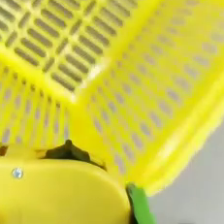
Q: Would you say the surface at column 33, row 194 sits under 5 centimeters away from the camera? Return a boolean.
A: False
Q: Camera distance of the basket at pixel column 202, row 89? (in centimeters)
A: 26.3 centimeters
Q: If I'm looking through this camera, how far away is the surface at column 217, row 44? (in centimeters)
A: 27.6 centimeters
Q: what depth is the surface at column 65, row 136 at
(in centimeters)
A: 34.2 centimeters
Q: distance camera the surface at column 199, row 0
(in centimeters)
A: 32.9 centimeters
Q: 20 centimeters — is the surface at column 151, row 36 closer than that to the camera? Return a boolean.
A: False
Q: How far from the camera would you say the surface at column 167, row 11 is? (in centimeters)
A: 36.9 centimeters
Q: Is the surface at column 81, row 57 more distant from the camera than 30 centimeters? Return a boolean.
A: True
